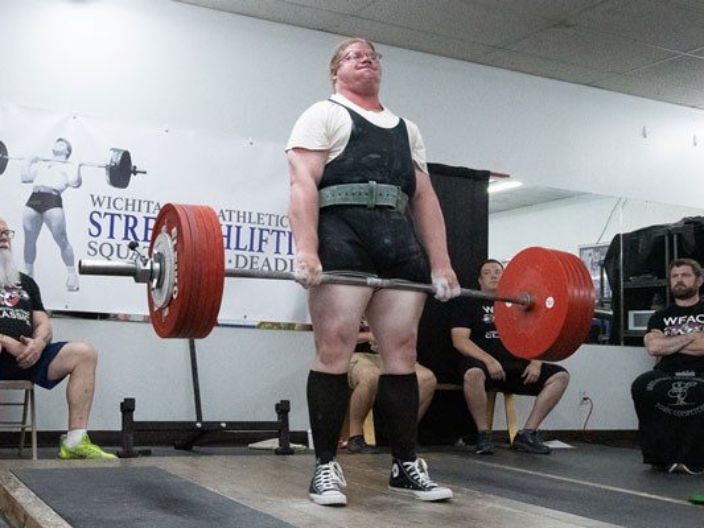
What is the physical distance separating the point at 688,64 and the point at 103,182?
3707 millimetres

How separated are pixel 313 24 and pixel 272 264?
4.72 feet

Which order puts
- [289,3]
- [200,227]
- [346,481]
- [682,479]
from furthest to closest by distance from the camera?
[289,3], [682,479], [346,481], [200,227]

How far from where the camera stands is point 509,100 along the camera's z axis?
589 centimetres

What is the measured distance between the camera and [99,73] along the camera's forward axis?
471 centimetres

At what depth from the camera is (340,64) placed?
105 inches

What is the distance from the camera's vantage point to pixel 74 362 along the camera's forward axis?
385 cm

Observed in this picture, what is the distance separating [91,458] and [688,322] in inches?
110

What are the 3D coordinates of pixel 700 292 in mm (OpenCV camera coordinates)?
(2246, 183, 5703)

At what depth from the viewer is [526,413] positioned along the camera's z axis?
18.5 ft

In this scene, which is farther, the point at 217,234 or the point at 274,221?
the point at 274,221

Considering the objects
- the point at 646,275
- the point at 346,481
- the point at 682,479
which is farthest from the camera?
the point at 646,275

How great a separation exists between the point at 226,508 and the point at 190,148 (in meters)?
2.83

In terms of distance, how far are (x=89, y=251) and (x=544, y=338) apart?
262cm

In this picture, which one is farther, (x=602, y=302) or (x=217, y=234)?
(x=602, y=302)

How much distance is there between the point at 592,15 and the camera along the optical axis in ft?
16.3

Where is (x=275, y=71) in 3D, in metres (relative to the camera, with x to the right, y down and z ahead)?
(-0.44, -1.11, 5.15)

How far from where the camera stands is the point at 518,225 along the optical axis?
18.7 ft

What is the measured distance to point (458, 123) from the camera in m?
5.68

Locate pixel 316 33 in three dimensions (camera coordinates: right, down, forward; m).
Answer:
(-0.21, -1.37, 5.30)

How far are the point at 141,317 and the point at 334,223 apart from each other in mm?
2397

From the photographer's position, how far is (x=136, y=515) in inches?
89.3

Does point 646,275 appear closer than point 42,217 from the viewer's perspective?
No
